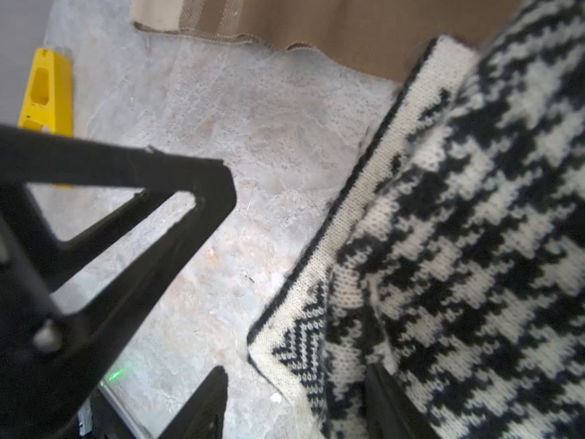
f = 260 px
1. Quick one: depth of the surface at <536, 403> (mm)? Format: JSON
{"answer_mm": 97}
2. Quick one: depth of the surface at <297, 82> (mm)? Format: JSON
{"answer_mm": 185}
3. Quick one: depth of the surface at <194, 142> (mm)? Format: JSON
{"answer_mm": 225}
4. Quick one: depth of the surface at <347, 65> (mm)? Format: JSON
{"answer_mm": 161}
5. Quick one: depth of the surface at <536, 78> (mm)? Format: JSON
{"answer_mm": 91}
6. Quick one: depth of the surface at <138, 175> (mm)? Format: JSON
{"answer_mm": 67}
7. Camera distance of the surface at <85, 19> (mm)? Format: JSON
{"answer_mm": 288}
